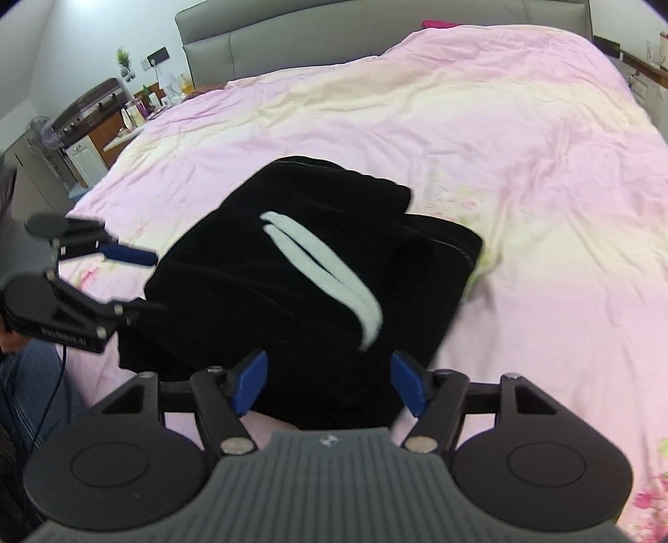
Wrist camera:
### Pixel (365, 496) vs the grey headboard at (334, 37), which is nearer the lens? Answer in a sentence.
Pixel (365, 496) is closer.

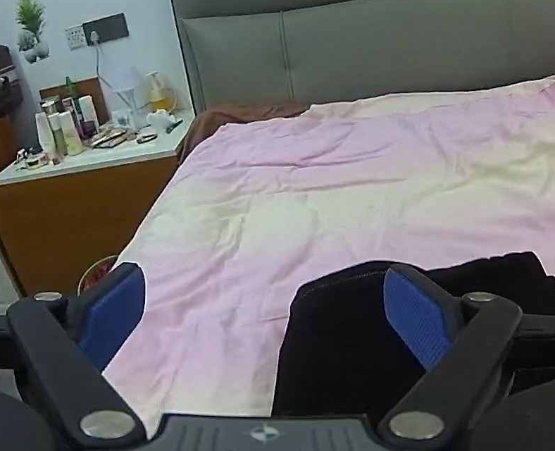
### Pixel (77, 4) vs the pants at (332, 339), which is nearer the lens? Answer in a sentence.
The pants at (332, 339) is closer.

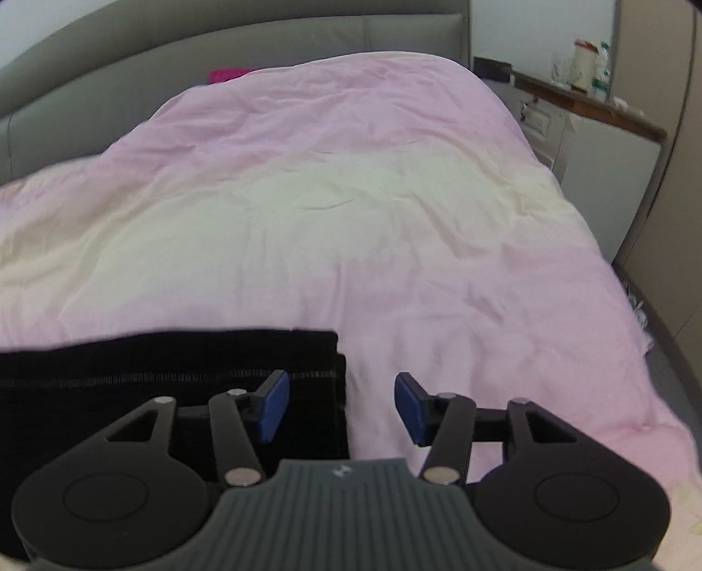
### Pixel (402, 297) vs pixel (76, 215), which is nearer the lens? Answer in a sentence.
Pixel (402, 297) is closer.

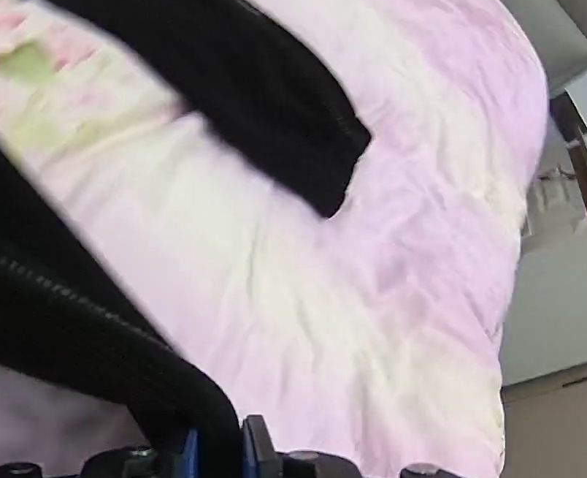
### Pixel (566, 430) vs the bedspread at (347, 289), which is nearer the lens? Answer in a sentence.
The bedspread at (347, 289) is closer.

